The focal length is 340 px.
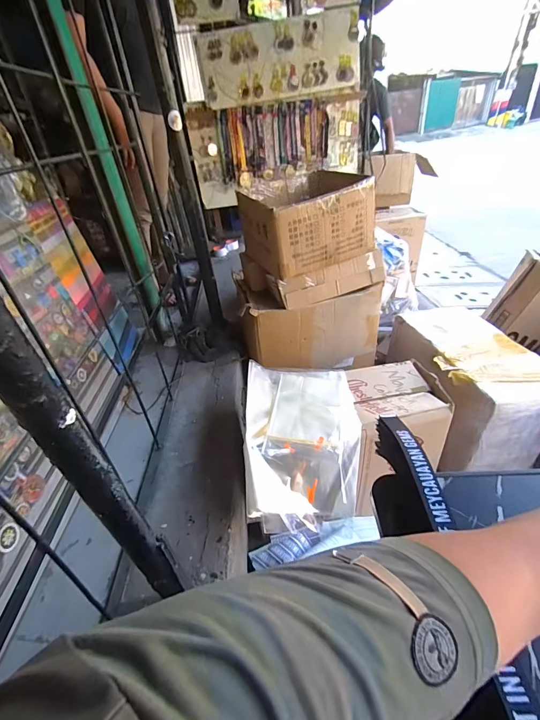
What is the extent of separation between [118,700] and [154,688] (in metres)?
0.012

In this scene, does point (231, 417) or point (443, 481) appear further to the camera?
point (231, 417)

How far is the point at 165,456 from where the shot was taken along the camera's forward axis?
0.937 m

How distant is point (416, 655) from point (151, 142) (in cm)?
173.6

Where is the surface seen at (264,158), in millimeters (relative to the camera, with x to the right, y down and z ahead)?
(-31, -1221, 2052)

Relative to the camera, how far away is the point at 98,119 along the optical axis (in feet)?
3.152

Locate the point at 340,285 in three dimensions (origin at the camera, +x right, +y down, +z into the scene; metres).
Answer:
(0.231, -0.244, 1.113)

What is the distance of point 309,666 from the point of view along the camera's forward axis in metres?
0.140

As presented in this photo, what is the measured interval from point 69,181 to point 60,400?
2.192m

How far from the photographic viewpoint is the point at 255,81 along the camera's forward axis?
180.6 centimetres

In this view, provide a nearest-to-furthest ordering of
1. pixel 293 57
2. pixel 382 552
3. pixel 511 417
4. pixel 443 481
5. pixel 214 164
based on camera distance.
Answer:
pixel 382 552
pixel 443 481
pixel 511 417
pixel 293 57
pixel 214 164

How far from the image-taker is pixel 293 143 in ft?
6.581

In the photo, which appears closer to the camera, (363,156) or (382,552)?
(382,552)

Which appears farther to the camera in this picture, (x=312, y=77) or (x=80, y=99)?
(x=312, y=77)

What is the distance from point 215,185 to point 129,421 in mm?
1679

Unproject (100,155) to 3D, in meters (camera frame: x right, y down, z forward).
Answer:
(-0.500, -0.602, 0.999)

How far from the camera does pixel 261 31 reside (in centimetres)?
169.6

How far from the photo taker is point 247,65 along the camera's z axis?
5.791ft

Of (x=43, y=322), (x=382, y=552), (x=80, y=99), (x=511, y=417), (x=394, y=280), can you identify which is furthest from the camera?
(x=394, y=280)

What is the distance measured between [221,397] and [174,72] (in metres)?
1.753

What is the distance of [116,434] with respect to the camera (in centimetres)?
101.3

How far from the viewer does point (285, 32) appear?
1.697 m

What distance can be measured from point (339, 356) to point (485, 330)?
1.933ft
